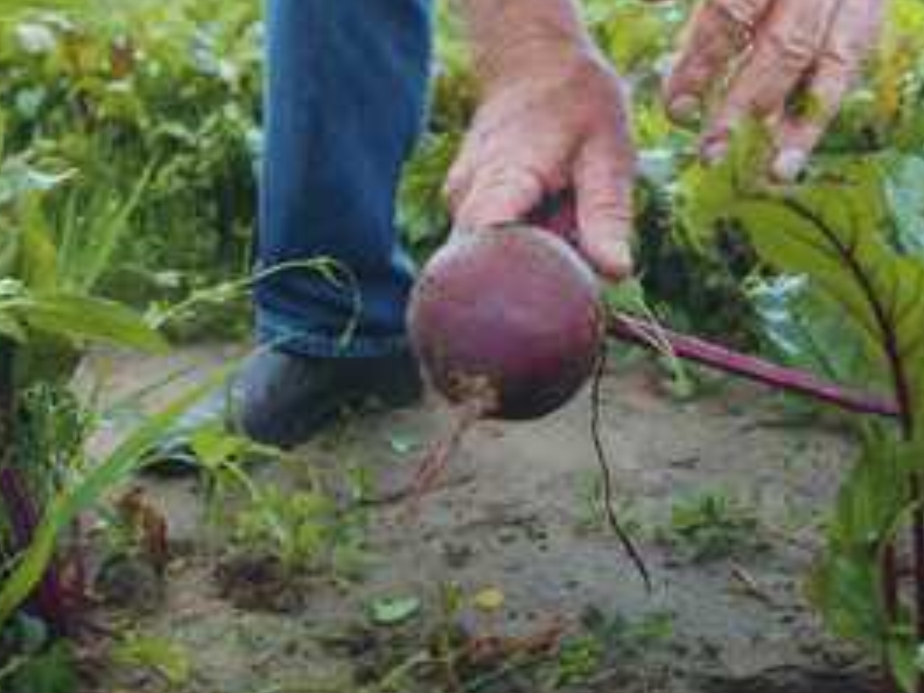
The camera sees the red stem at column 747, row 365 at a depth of 0.945m.
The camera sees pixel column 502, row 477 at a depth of 1.366m.
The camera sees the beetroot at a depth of 0.971m.
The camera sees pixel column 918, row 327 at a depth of 0.849m.
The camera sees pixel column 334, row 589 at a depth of 1.196m.
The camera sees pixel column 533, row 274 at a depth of 0.978m.
